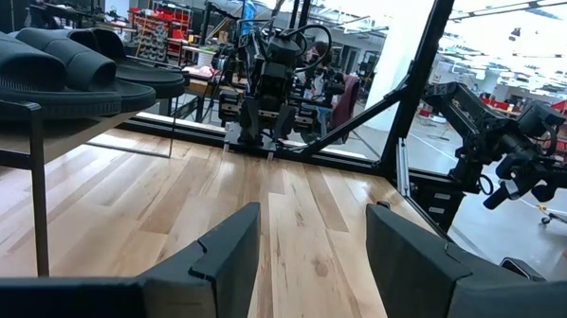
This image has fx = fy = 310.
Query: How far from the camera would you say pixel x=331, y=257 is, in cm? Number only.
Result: 42
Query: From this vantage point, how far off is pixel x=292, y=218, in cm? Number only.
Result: 50
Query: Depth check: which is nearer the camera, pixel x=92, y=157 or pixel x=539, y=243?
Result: pixel x=92, y=157
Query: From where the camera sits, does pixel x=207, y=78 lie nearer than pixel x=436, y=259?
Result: No
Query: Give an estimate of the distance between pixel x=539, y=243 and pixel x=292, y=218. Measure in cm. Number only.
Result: 348
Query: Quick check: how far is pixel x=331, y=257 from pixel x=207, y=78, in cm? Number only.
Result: 163
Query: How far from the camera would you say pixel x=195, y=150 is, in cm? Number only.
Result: 70
